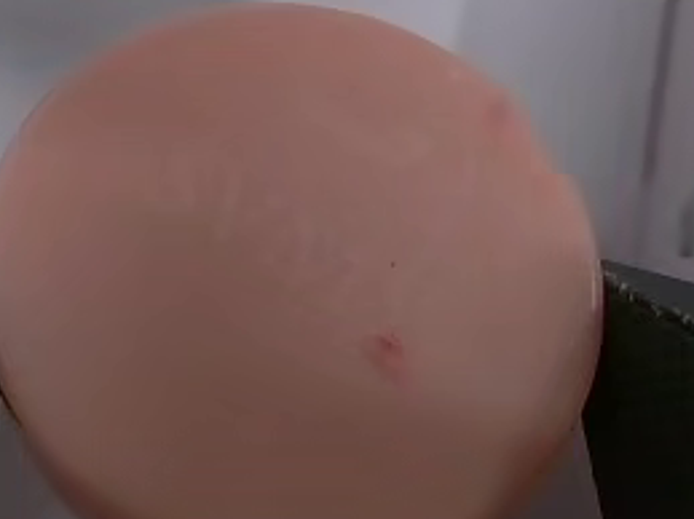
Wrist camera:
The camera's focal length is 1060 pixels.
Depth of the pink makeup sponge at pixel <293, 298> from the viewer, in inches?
~3.2 in.

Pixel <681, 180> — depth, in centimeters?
~12.4 cm.

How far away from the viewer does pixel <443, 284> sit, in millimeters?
~83 mm.

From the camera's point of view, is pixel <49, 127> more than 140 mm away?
No.

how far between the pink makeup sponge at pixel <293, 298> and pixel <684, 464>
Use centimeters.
~3.0 cm.

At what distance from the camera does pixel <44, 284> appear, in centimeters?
~7.9 cm.

